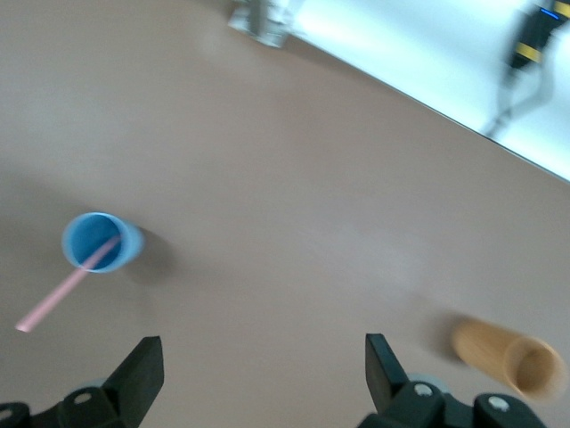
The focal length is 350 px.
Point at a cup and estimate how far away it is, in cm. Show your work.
Position in the image: (517, 360)
Opposite edges: (497, 380), (524, 335)
Size in pixels = √((524 − 497)² + (380 − 335)²) = 52 px
Real size ≈ 7.8 cm
Distance = focal length × real size / size in pixels = 350 × 7.8 / 52 = 52.5 cm
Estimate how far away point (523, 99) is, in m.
0.596
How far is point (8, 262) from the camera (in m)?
0.526
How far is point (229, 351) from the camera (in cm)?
55.9
